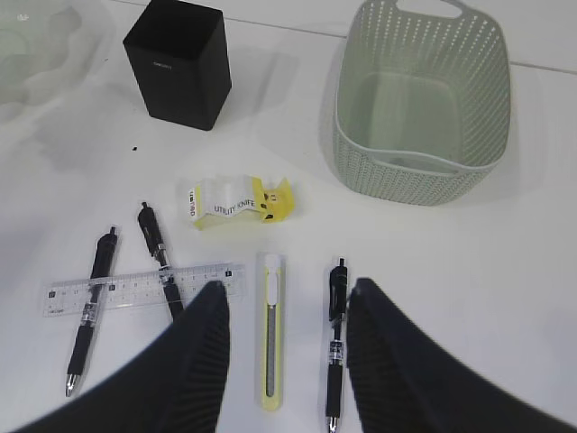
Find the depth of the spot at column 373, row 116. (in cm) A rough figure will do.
50 centimeters, roughly.
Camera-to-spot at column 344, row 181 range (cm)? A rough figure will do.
Roughly 45 centimeters.
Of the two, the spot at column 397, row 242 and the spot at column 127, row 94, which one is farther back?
The spot at column 127, row 94 is deeper.
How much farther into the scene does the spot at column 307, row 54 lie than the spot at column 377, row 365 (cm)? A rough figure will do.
Depth difference is 46 centimeters.
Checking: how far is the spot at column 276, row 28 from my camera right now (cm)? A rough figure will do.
It's 57 centimeters away.
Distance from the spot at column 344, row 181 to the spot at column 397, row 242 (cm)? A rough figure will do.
I'd say 8 centimeters.
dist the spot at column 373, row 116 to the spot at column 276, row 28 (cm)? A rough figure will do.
I get 18 centimeters.
